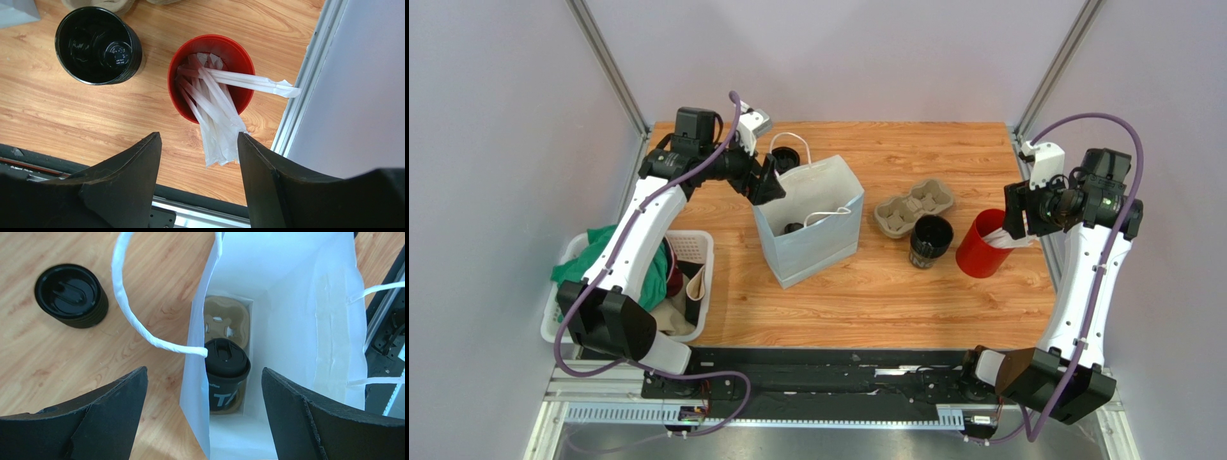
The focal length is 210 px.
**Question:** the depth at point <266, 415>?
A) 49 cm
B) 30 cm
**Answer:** B

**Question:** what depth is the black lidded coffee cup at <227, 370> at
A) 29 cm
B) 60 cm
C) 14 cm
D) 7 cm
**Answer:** A

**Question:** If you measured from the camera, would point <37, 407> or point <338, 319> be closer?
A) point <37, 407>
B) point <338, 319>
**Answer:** B

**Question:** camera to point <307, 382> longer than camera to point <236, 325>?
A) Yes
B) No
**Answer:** B

